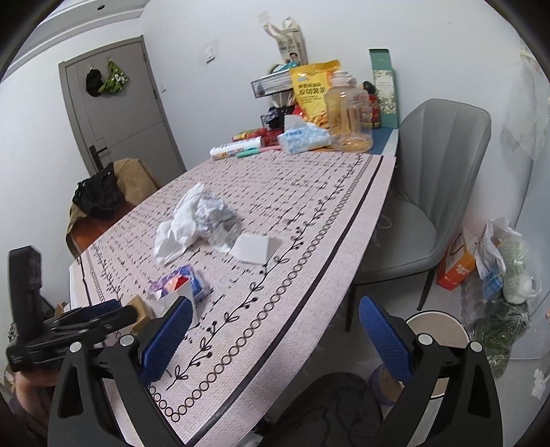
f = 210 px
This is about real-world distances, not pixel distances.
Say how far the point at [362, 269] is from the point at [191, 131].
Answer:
168.2 cm
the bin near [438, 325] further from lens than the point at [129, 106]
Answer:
no
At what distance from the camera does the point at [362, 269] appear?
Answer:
58.2 cm
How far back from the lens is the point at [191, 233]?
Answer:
28.8 cm
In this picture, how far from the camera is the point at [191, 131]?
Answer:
154.1 cm
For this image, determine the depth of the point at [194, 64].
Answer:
106.1 cm
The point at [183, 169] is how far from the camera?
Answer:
194.3 cm
